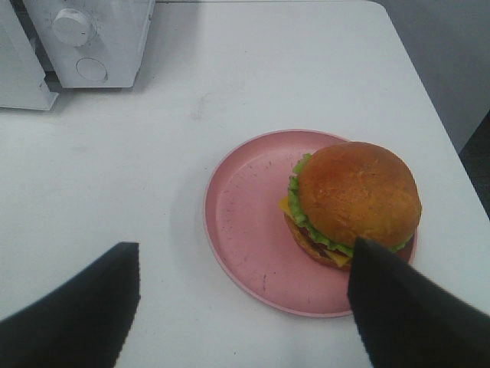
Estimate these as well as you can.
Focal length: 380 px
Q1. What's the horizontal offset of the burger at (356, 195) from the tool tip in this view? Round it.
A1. Right 9cm

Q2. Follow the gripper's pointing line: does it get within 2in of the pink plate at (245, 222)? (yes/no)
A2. No

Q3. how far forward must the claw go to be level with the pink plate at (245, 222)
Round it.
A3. 25cm

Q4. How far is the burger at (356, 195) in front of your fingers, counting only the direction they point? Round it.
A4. 18cm

